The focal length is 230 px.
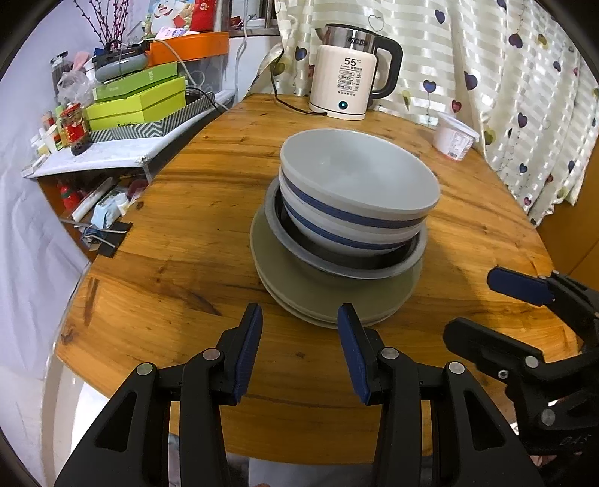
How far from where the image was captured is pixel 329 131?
0.551 ft

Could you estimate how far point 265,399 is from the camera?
134mm

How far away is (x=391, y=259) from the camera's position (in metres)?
0.146

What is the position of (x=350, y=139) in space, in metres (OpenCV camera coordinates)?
(0.044, -0.093, 0.172)

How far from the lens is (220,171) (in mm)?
287

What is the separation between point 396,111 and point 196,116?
1.873ft

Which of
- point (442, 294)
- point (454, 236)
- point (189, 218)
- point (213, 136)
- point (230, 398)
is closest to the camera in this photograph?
point (230, 398)

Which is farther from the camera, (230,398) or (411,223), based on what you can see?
(411,223)

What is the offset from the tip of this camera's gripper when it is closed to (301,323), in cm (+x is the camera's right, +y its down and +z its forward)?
(0.3, 2.2, 4.2)

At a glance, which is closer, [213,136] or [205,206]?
[205,206]

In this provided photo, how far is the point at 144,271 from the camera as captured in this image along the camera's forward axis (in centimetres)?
18.5

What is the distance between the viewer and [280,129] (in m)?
0.388

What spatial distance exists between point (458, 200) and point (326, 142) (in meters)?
0.289

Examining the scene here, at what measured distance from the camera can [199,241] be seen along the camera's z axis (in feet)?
0.697

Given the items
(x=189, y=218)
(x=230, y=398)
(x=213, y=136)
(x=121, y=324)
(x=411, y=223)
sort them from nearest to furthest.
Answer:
(x=230, y=398), (x=411, y=223), (x=121, y=324), (x=189, y=218), (x=213, y=136)

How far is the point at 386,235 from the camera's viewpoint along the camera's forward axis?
0.121 metres

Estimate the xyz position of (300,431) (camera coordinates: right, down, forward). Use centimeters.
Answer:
(0.2, 12.3, 12.2)

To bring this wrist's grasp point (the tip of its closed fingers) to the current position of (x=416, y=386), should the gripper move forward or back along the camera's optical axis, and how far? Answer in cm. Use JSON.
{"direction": "back", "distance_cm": 7.2}

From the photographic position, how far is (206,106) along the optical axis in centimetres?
46.6

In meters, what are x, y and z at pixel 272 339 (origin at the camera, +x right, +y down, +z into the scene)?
(-0.019, 0.066, 0.163)

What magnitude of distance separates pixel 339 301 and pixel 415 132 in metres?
0.572

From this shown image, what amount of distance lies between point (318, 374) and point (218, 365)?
10.1 cm

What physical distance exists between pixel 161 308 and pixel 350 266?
0.510 feet

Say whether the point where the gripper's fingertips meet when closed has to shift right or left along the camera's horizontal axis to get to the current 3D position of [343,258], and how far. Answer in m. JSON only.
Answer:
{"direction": "right", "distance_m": 0.029}

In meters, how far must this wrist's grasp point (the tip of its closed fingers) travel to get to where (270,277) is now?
0.037

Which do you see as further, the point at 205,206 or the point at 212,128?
the point at 212,128

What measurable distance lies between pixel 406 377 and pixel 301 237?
104mm
